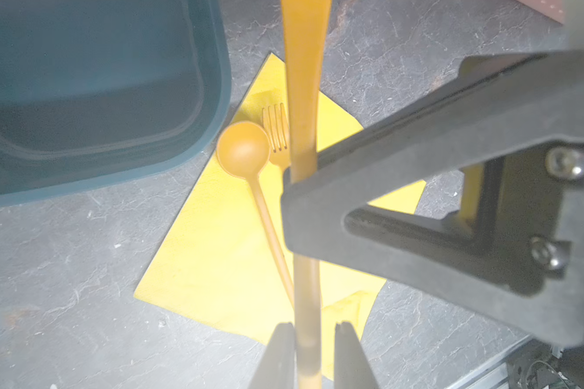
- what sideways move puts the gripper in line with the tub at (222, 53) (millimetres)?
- 48 mm left.
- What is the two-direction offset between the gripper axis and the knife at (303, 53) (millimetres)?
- 1 mm left and 80 mm up.
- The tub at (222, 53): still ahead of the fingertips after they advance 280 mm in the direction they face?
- Nope.
